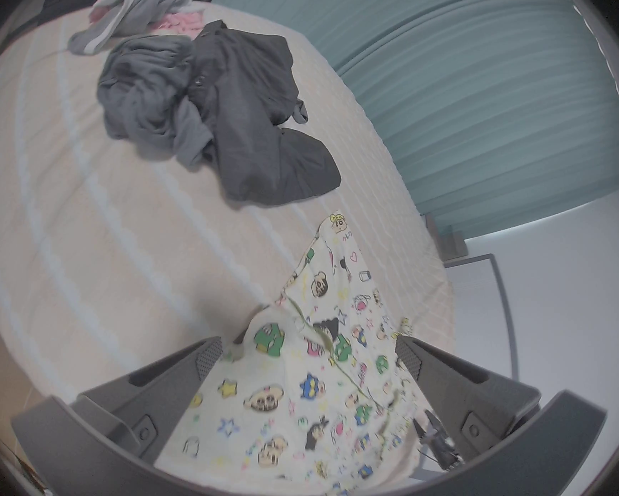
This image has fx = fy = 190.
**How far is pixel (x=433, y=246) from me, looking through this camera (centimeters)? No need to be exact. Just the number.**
107

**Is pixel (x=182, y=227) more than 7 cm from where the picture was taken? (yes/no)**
Yes.

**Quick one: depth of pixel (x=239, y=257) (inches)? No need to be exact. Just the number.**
9

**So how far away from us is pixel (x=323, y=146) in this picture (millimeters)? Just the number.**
354

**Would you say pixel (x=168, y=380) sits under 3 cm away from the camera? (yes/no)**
No.

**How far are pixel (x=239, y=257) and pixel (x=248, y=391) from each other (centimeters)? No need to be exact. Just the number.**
16

